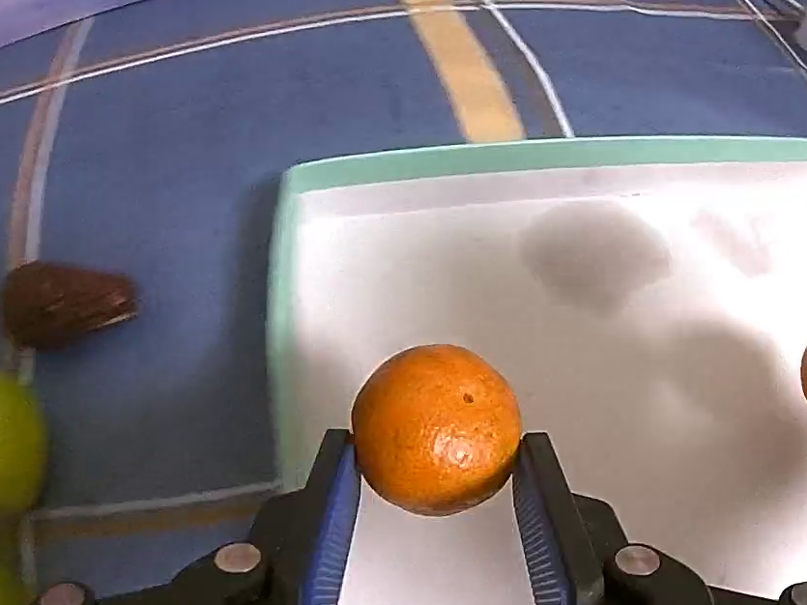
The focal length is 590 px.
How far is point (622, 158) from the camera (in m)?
0.222
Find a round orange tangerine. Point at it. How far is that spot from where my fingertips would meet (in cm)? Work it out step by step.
Where the fingertips would meet: pixel (426, 443), depth ≈ 13.1 cm
Round orange tangerine: pixel (435, 427), depth ≈ 10.5 cm
Ahead = object depth − fingertip depth = 10.5 − 13.1 = -2.6 cm
Right of the fingertips ≈ 0.2 cm
Down from the fingertips ≈ -1.0 cm
Distance = √(ahead² + right² + down²) = √((-2.6)² + 0.2² + (-1.0)²) = 2.8 cm
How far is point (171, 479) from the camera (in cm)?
17.4
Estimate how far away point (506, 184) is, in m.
0.223
